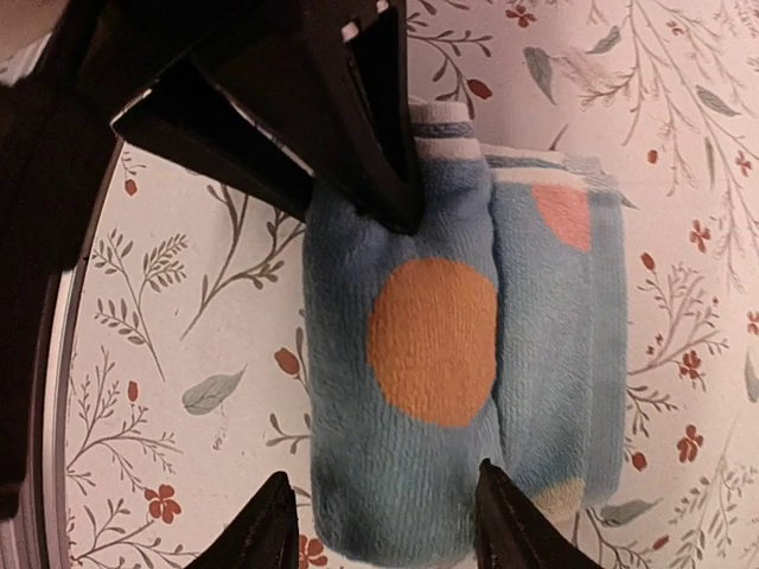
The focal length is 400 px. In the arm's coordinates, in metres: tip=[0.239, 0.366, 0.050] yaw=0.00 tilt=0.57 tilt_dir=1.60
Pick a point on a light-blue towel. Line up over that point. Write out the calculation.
Light-blue towel: at (451, 357)
Where the gripper would land: (386, 487)
Error right in the picture: about 0.016 m
Error up in the picture: about 0.033 m
Picture right, in the arm's axes = (cos(yaw), sin(yaw)) = (cos(0.00), sin(0.00)) = (1.000, 0.000)
Picture up, in the arm's axes = (-sin(yaw), cos(yaw)) = (0.000, 1.000)
Move = error right * picture right + error up * picture up = 0.016 * (1.000, 0.000) + 0.033 * (0.000, 1.000) = (0.016, 0.033) m
New position = tip + move = (0.239, 0.366) + (0.016, 0.033) = (0.255, 0.399) m
Length of the move = sqrt(0.016^2 + 0.033^2) = 0.037 m
Lined up to begin with (within 0.02 m)? 0.037 >= 0.02, so no
